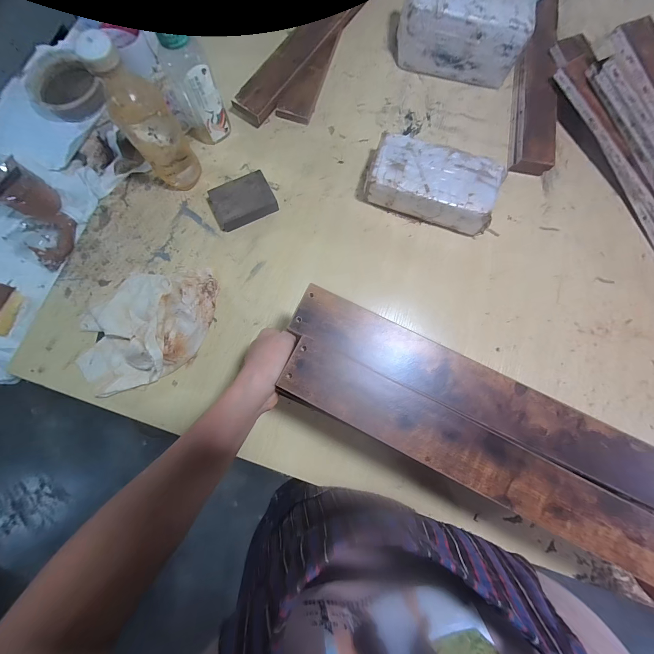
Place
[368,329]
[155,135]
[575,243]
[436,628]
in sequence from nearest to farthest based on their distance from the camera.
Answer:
[436,628]
[368,329]
[155,135]
[575,243]

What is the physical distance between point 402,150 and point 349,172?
0.10 metres

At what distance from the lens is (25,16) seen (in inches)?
42.42

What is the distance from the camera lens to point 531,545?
0.42 metres

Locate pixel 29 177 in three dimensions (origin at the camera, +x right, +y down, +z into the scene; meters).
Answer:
(-0.474, -0.239, 0.454)

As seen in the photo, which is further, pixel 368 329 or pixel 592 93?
pixel 592 93

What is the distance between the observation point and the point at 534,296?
19.25 inches

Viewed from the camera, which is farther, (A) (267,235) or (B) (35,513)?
(B) (35,513)

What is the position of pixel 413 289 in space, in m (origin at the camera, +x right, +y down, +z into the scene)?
(0.147, -0.064, 0.484)

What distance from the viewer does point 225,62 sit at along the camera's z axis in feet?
2.09

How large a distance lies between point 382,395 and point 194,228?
0.42 meters

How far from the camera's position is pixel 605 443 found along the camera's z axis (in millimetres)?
308

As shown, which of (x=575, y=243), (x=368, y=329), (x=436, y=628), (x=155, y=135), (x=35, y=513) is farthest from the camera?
(x=35, y=513)

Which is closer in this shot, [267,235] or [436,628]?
[436,628]

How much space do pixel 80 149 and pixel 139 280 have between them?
0.30 metres

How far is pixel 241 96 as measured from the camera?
50.3 centimetres

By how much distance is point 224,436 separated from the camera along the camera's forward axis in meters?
0.27

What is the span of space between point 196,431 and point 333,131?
0.55 meters

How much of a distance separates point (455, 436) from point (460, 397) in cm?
4.4

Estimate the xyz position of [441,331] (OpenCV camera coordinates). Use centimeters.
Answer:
(18.6, 0.8, 46.4)

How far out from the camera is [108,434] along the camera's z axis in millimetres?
1168

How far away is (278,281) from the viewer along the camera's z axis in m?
0.47

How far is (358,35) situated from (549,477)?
82.0 cm
